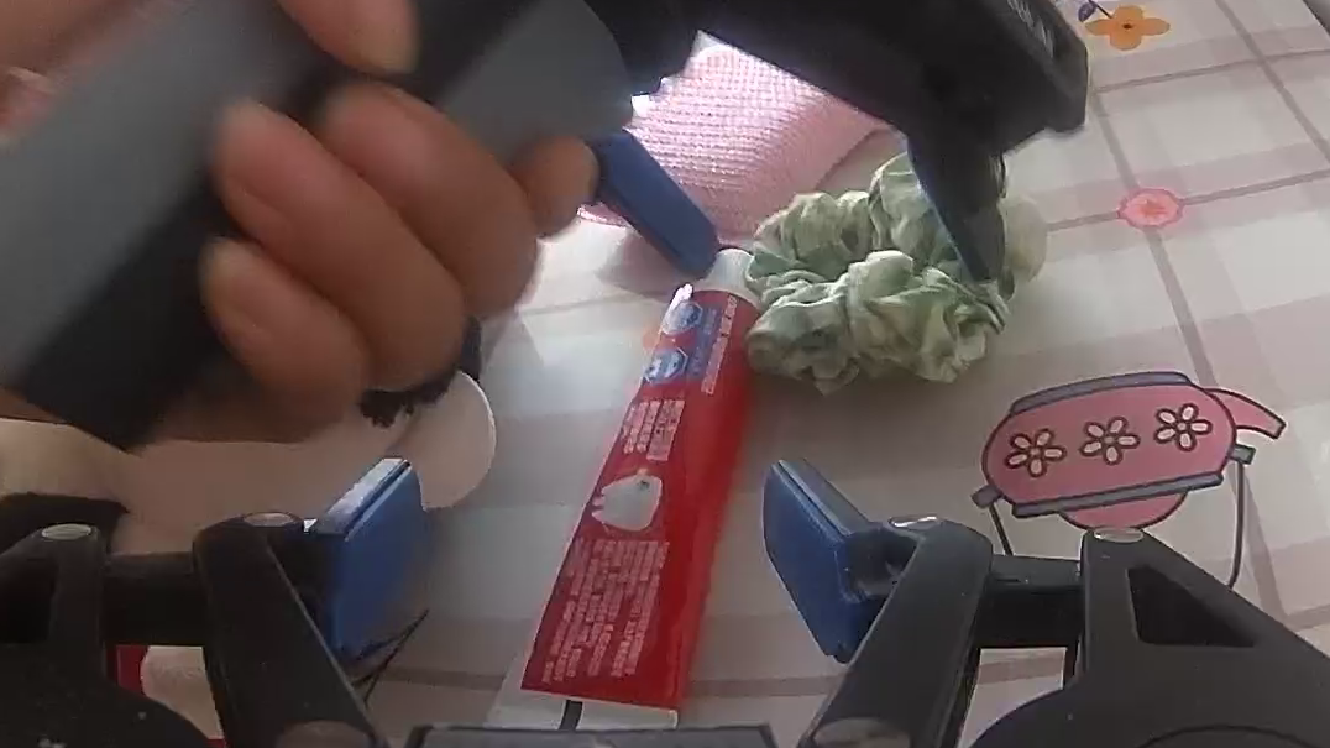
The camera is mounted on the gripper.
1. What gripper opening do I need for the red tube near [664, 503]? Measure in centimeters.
approximately 3.0 centimeters
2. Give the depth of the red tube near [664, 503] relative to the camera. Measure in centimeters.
approximately 19.2 centimeters
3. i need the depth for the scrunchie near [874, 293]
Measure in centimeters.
approximately 20.2 centimeters
